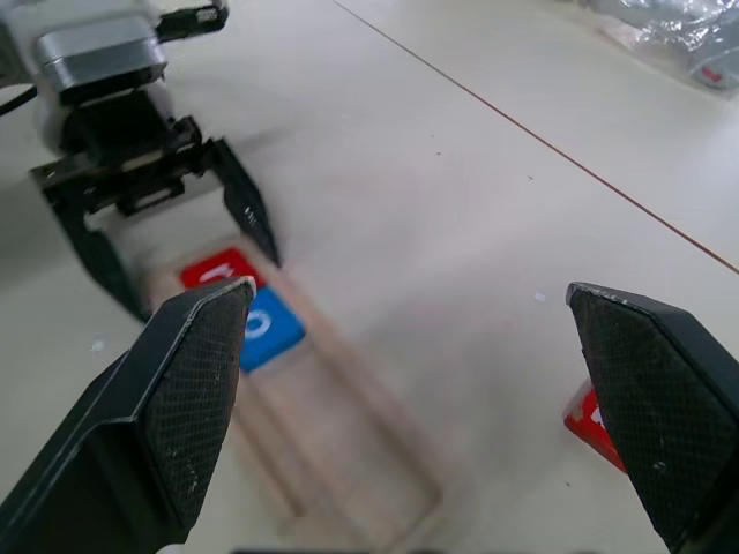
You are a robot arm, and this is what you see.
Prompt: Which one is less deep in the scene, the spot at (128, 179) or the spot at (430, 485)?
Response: spot at (430, 485)

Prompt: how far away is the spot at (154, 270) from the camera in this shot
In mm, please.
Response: 229

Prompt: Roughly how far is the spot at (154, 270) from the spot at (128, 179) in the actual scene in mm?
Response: 46

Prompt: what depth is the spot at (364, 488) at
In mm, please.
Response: 164

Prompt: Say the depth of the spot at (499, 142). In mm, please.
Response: 297

